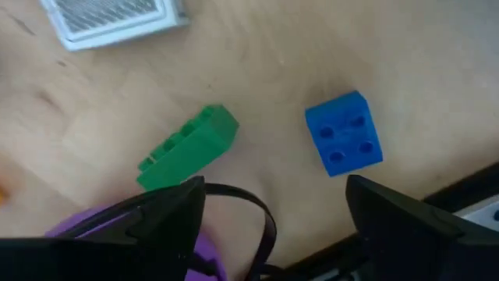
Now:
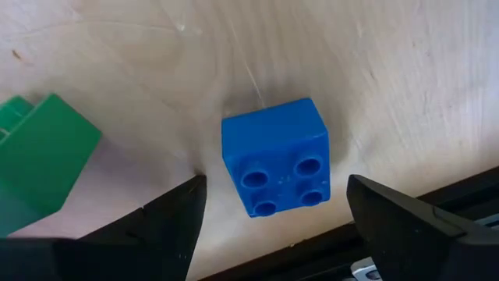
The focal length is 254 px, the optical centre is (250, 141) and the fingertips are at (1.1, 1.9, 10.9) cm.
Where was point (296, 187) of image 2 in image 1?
[353, 139]
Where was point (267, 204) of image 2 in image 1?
[336, 153]
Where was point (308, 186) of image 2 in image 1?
[361, 137]
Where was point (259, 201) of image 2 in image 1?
[331, 150]
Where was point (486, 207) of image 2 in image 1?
out of view
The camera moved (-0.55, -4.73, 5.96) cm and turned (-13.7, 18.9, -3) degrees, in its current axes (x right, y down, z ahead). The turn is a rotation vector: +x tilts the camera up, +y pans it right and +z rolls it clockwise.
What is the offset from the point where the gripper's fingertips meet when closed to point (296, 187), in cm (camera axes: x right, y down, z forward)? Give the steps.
Match in image 1: (353, 139)
Lens distortion: small
Corrected for the turn = (353, 139) rotated by (13.7, -18.9, 3) degrees = (267, 82)
Shift in y = 82 − 187 = -105 px
Pixels from centre = 82 − 141 = -59 px
Depth = (focal length × move down − pixels from centre × move ahead) ÷ shift = (254 × (-4.73) − (-59) × 5.96) ÷ (-105) = (-1201.42 − (-351.64)) ÷ (-105) = -849.78 ÷ (-105) = 8.1 cm
Right of the camera = (x − centre x) × depth ÷ focal length = (296 − 250) × 8.1 ÷ 254 = 1.5 cm
Down from the camera = (y − centre y) × depth ÷ focal length = (187 − 141) × 8.1 ÷ 254 = 1.5 cm
Offset = (right, down, depth) − fingertips = (1.5, 1.5, 8.1) − (1.1, 1.9, 10.9) = (0.4, -0.4, -2.8) cm
Between the fingers? maybe
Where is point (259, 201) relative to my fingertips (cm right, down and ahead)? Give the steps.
Match in image 1: (331, 150)
Lens distortion: small
Corrected for the turn = (331, 150) rotated by (13.7, -18.9, 3) degrees = (246, 91)
Shift in y = 91 − 201 = -110 px
Pixels from centre = 91 − 141 = -50 px
Depth = (focal length × move down − pixels from centre × move ahead) ÷ shift = (254 × (-4.73) − (-50) × 5.96) ÷ (-110) = (-1201.42 − (-298)) ÷ (-110) = -903.42 ÷ (-110) = 8.2 cm
Right of the camera = (x − centre x) × depth ÷ focal length = (259 − 250) × 8.2 ÷ 254 = 0.3 cm
Down from the camera = (y − centre y) × depth ÷ focal length = (201 − 141) × 8.2 ÷ 254 = 1.9 cm
Offset = (right, down, depth) − fingertips = (0.3, 1.9, 8.2) − (1.1, 1.9, 10.9) = (-0.8, 0.0, -2.7) cm
Between the fingers? maybe
